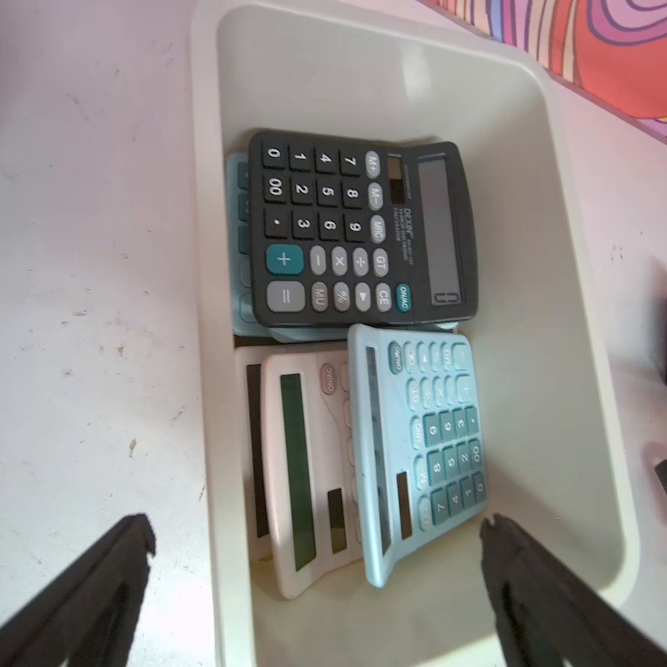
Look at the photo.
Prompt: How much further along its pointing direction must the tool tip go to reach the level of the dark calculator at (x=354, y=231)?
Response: 17.8 centimetres.

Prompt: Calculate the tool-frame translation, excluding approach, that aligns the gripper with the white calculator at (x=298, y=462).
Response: Left 0.9 centimetres, down 7.0 centimetres.

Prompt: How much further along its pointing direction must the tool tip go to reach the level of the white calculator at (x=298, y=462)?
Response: 9.3 centimetres.

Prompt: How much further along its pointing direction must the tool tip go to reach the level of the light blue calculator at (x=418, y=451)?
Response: 10.6 centimetres.

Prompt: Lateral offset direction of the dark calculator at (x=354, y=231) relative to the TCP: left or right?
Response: Right.

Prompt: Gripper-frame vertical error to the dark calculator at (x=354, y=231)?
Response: Up 3.1 centimetres.

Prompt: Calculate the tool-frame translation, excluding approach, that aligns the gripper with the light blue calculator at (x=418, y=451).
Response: Right 6.3 centimetres, down 7.5 centimetres.

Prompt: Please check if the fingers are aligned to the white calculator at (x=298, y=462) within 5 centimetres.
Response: Nope.

